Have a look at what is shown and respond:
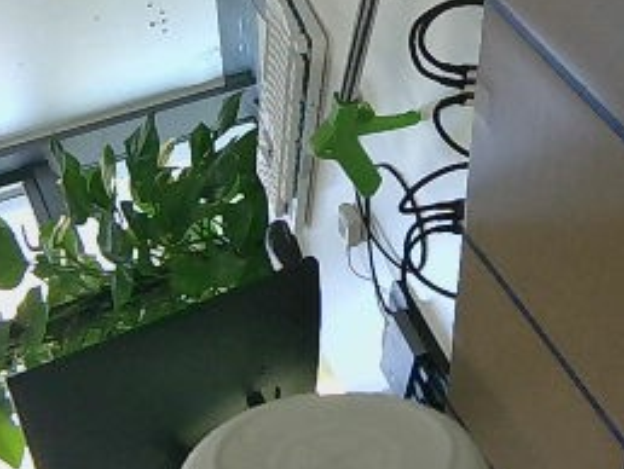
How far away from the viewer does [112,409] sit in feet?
3.75

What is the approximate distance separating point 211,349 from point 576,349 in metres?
0.45

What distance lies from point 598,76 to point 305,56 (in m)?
0.70

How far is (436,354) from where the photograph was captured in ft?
4.10

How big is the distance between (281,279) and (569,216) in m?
0.43

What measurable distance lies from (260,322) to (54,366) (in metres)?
0.21

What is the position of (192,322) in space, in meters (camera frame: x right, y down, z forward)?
(-0.114, 0.084, 1.107)

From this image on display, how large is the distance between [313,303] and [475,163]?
0.36m

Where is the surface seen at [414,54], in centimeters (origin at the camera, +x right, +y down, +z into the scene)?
(8.3, -14.7, 90.0)

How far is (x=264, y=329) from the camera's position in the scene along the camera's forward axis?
3.835ft

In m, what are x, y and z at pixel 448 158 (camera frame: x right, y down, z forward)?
(0.127, -0.071, 1.037)

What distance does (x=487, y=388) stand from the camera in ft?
3.31

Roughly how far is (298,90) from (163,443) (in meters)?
0.45

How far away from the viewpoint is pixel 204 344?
1138 mm

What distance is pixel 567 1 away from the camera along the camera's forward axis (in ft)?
2.18

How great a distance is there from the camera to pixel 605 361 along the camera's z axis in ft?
2.54

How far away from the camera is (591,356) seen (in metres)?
0.80

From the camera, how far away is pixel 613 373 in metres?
0.77
